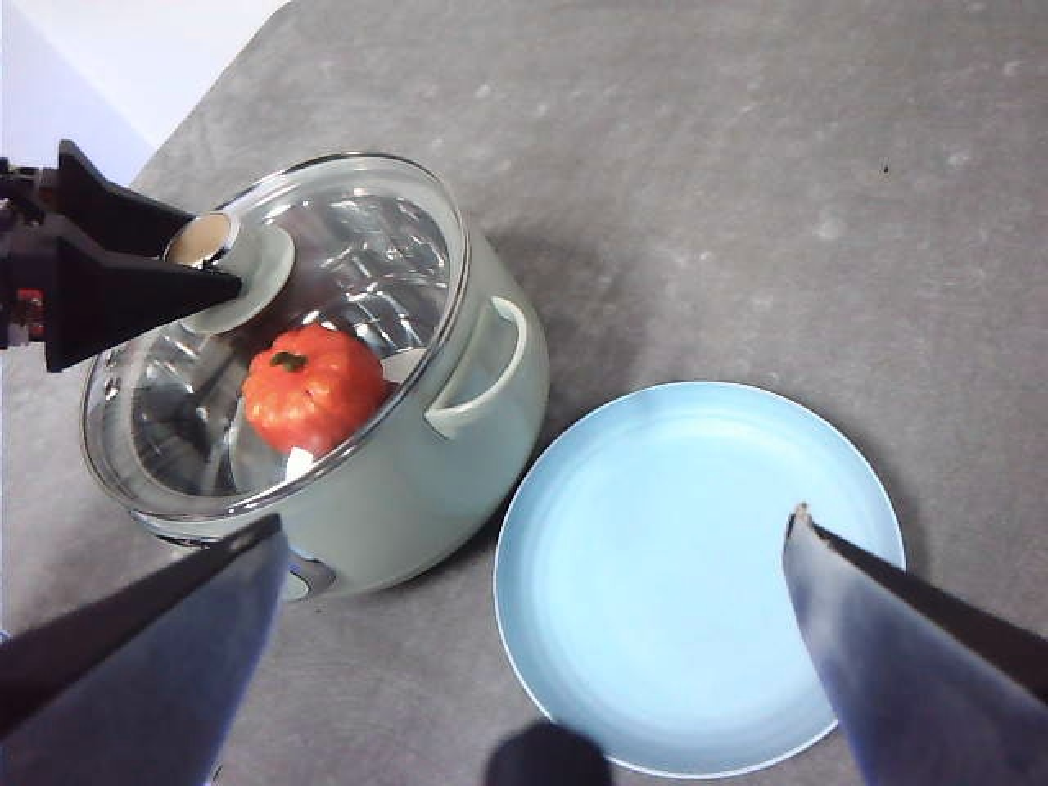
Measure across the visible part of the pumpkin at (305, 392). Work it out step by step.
True size ≈ 7.5 cm
Edge pixels: (258, 433), (363, 345)
Size in pixels = √((363 - 258)² + (433 - 345)²) = 137 px
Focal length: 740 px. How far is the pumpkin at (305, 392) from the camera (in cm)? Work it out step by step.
Depth = focal length × true size / size in pixels = 740 × 7.5 / 137 = 40.5 cm
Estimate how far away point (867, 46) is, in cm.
53.0
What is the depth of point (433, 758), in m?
0.380
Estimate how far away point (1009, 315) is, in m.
0.390
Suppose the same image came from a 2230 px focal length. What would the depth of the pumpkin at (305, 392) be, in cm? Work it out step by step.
Depth = focal length × true size / size in pixels = 2230 × 7.5 / 137 = 122.1 cm
